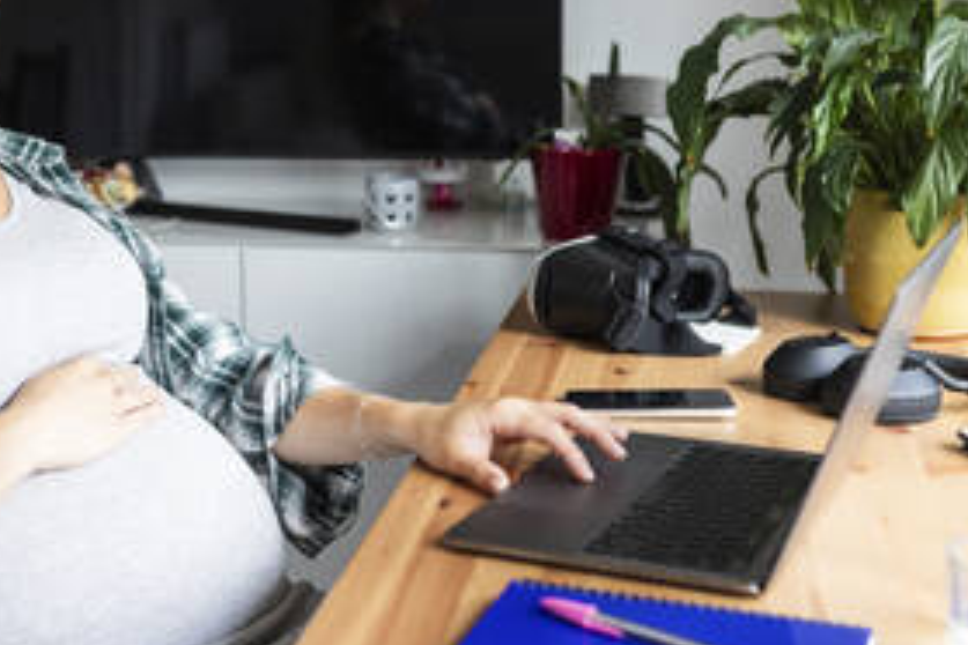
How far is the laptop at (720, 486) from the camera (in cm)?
110.8
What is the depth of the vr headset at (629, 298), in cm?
167.2
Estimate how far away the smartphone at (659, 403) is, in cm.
142.2
